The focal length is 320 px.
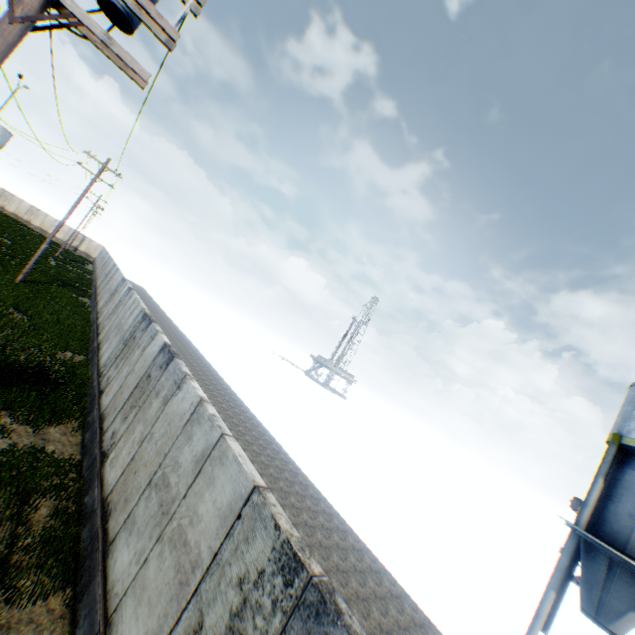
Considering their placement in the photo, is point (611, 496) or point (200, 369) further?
point (200, 369)

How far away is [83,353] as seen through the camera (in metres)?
15.2

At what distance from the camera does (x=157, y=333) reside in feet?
31.3

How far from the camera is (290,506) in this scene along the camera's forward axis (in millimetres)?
12734

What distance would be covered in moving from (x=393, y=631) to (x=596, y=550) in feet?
36.2

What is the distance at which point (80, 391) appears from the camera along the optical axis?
11.3m

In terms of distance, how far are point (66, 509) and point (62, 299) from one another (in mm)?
20810

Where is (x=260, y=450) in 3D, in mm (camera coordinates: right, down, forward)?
(-2999, 7014, 16688)

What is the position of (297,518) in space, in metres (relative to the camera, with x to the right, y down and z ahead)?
(-0.78, 7.68, 12.14)

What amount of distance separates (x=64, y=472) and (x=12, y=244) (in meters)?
34.5

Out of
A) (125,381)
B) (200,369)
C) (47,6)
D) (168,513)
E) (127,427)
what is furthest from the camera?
(200,369)

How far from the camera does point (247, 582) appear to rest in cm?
321

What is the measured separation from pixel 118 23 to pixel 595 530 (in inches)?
884

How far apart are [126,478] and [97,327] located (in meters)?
14.7

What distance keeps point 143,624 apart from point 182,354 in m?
26.2

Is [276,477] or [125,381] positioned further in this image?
[276,477]

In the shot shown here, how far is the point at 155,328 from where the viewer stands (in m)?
9.95

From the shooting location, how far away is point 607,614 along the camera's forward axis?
13.0 meters

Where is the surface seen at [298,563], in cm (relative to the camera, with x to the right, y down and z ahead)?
(-18, 228, 295)

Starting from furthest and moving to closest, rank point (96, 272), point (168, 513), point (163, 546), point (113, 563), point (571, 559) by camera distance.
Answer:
point (96, 272)
point (571, 559)
point (113, 563)
point (168, 513)
point (163, 546)

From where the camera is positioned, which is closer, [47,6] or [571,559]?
[47,6]

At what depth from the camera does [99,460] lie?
7.55 m

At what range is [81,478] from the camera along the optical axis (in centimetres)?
777
